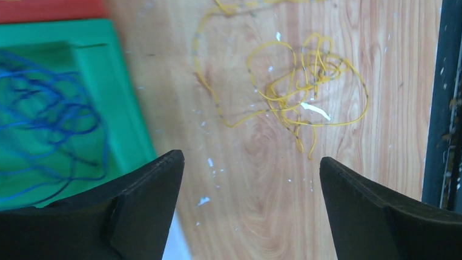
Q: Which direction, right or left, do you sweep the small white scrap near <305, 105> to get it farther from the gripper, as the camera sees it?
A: Right
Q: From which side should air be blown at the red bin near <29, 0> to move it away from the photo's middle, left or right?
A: Right
